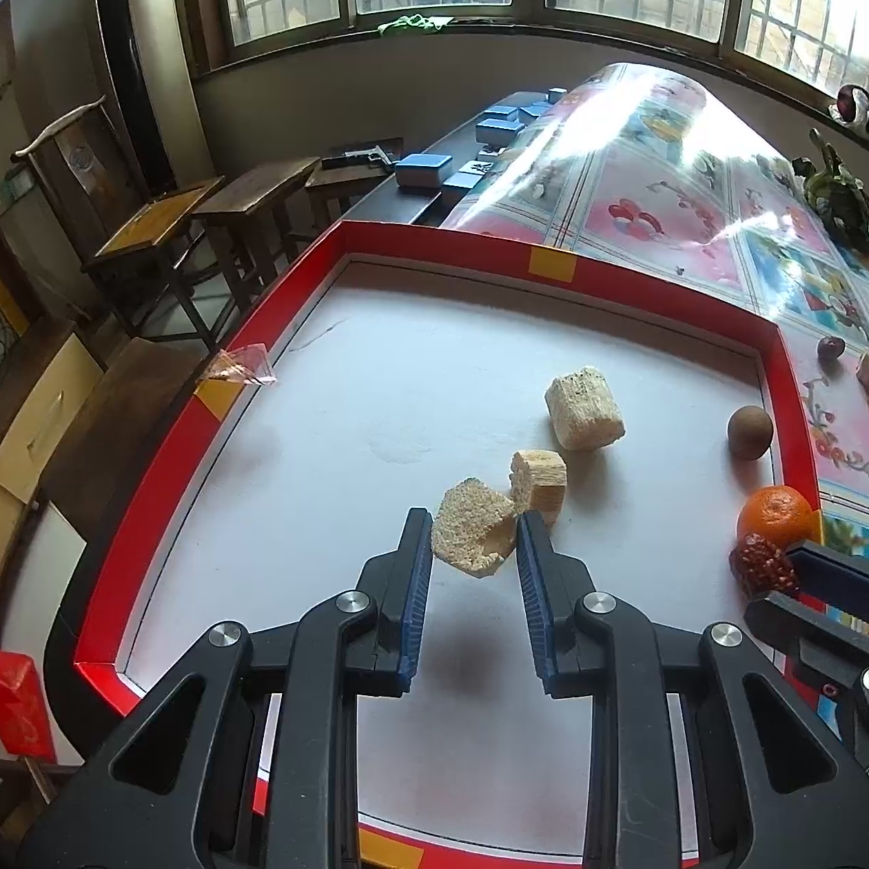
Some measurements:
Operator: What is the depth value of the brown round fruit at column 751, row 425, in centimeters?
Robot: 16.2 cm
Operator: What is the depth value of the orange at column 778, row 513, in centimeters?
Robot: 12.7 cm
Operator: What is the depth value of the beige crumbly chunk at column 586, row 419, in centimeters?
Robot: 14.9 cm
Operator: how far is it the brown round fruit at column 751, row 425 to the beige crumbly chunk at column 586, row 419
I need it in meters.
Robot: 0.086 m
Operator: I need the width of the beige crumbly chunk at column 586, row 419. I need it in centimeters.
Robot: 2.5 cm
